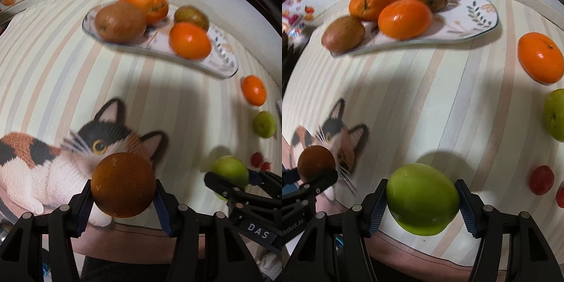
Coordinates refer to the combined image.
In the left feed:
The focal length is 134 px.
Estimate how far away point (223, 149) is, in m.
0.157
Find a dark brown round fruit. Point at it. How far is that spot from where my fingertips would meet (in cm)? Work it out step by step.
Where the fingertips would meet: at (122, 182), depth ≈ 13.1 cm
Dark brown round fruit: at (123, 184), depth ≈ 8.4 cm
Ahead = object depth - fingertip depth = 8.4 - 13.1 = -4.7 cm
Right of the fingertips ≈ 0.1 cm
Down from the fingertips ≈ -1.0 cm
Straight-line distance = √(ahead² + right² + down²) = √((-4.7)² + 0.1² + (-1.0)²) = 4.8 cm
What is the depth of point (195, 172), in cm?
15.4
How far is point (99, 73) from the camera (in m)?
0.153
